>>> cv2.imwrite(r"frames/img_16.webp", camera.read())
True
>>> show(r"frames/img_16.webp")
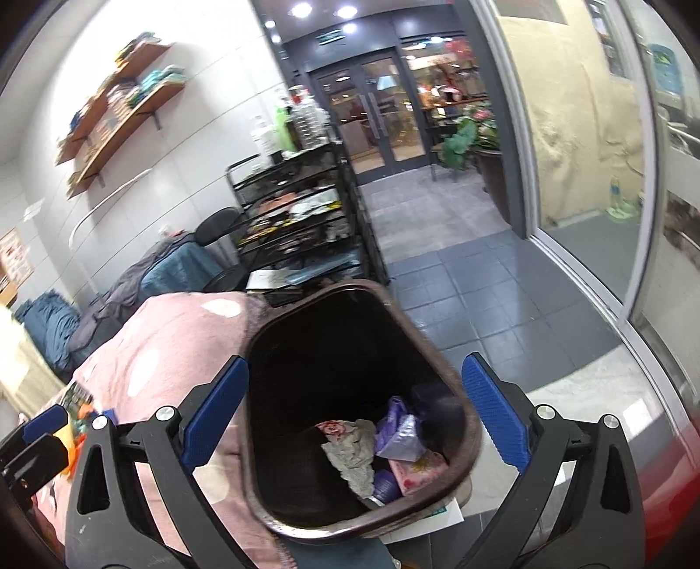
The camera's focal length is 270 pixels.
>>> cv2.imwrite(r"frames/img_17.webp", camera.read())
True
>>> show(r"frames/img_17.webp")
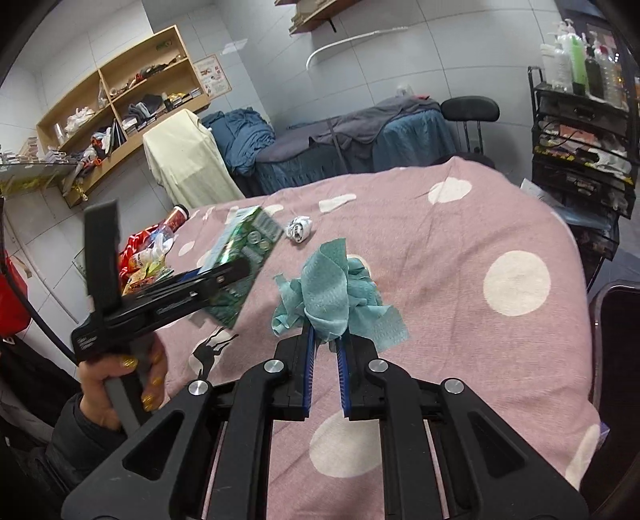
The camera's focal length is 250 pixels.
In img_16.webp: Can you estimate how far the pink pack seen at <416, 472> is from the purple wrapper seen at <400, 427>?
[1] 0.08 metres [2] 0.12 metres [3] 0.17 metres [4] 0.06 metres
1
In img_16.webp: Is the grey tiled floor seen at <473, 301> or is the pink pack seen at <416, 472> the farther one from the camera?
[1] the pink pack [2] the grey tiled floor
2
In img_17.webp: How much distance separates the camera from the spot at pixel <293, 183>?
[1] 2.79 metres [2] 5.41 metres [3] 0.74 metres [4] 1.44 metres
4
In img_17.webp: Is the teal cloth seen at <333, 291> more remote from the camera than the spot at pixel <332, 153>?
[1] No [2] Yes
1
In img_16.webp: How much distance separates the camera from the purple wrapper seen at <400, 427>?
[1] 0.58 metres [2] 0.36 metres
2
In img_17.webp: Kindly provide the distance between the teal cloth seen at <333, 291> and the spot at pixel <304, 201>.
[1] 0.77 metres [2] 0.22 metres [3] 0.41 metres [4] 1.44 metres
3
